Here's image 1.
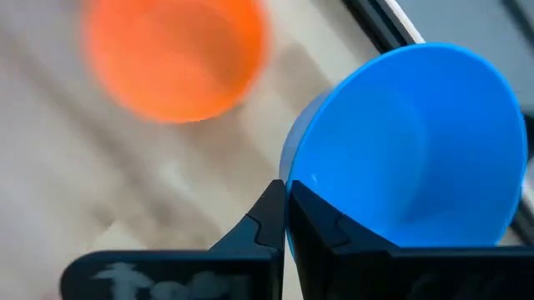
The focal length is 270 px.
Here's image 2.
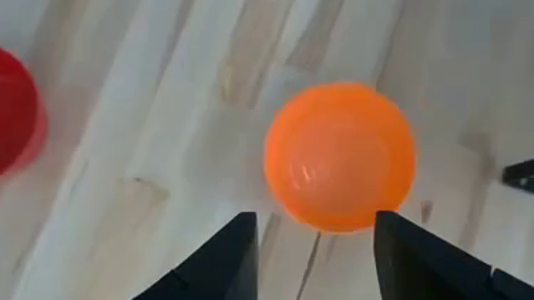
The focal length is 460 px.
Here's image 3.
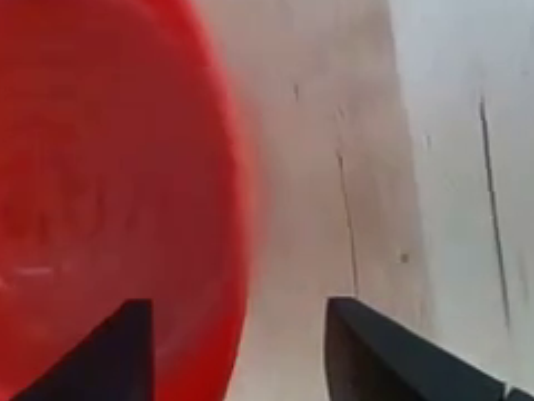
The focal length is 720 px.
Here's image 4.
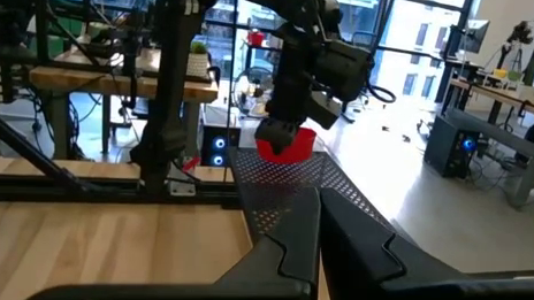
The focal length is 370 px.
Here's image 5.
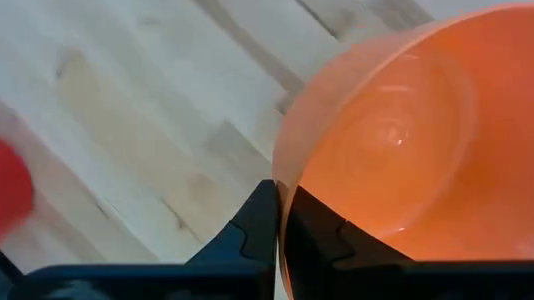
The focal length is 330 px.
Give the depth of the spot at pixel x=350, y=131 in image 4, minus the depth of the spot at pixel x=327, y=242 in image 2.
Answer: 404.5 centimetres
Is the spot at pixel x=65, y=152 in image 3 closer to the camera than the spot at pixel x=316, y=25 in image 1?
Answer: yes
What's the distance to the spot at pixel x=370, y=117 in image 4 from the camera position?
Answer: 500.5 centimetres
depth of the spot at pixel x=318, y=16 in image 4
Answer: 50.5 centimetres
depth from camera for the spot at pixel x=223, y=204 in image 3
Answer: 13.0 centimetres
